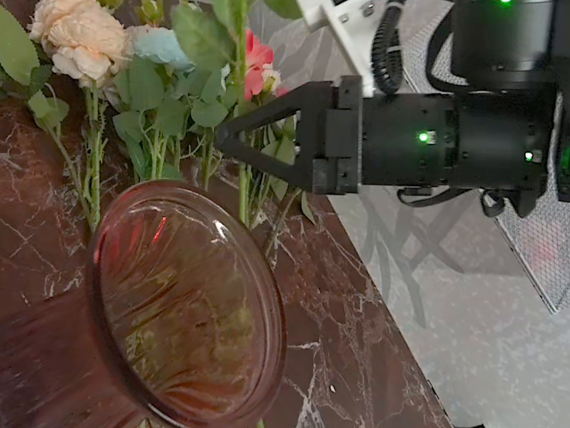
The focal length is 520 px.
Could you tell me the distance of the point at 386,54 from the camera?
1.094 ft

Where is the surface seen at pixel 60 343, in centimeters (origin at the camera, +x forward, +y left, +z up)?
(22.4, 9.9, -5.3)

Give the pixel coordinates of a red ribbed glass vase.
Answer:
(186,304)

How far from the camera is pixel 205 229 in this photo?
24.1 cm

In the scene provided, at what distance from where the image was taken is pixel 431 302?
81.7cm

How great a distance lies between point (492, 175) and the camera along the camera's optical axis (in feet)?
1.065

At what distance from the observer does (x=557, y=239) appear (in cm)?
63.2

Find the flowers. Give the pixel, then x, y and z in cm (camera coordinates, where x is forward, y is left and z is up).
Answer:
[77,36], at (44.6, 18.9, 15.1)

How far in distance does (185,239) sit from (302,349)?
1.246 feet

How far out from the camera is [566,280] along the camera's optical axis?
2.088 feet

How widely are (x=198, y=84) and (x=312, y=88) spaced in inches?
8.58

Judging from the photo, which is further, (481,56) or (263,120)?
(263,120)

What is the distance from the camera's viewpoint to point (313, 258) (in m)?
0.689

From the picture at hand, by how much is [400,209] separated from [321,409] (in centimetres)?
34.2

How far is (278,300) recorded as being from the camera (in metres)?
0.249

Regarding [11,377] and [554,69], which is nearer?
[11,377]

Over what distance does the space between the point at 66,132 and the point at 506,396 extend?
0.675 meters

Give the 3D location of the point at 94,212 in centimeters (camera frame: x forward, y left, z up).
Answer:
(43.9, 16.7, 0.1)
